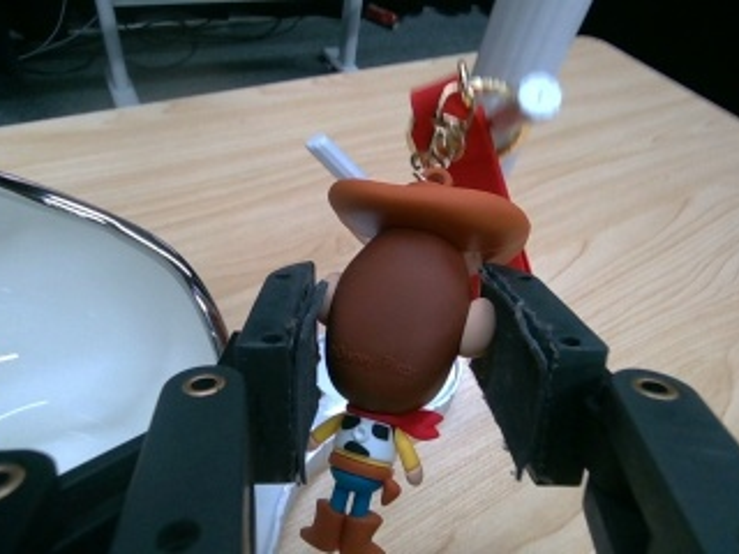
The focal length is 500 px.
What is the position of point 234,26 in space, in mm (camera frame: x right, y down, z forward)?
(-553, -1024, 2019)

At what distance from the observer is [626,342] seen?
270 millimetres

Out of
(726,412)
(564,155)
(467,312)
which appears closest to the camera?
(467,312)

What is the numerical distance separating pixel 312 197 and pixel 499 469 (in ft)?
0.609

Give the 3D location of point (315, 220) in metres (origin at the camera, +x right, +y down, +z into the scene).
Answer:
(-0.032, -0.033, 0.296)

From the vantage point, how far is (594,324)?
27.6cm

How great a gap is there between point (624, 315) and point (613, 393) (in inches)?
9.56

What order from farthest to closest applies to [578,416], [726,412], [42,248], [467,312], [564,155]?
[564,155] → [726,412] → [42,248] → [467,312] → [578,416]

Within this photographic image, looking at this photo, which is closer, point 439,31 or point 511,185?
point 511,185

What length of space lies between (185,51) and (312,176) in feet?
5.934

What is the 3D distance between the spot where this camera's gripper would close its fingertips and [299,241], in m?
0.176

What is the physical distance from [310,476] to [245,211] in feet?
0.521

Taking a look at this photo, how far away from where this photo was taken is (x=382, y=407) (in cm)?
9.1

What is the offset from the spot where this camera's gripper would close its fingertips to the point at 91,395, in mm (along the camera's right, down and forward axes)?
(-105, 35, 61)

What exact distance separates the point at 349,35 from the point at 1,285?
1.810 metres

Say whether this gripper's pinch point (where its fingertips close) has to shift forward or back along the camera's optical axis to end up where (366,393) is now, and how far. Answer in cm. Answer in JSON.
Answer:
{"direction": "back", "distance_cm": 2.3}

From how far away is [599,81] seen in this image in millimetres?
487

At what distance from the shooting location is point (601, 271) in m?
0.305

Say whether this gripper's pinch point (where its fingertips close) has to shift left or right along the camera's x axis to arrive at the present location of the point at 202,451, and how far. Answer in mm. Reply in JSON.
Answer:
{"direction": "left", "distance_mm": 24}

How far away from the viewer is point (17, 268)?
151mm

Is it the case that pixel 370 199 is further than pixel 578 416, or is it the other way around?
pixel 370 199

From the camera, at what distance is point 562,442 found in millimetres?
76

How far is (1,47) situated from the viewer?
1.287 meters

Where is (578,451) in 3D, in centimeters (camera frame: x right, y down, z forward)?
(3.1, 2.6, 7.6)

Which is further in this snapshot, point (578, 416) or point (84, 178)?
point (84, 178)

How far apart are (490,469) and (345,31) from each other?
1.815 m

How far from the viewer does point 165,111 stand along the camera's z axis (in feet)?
1.132
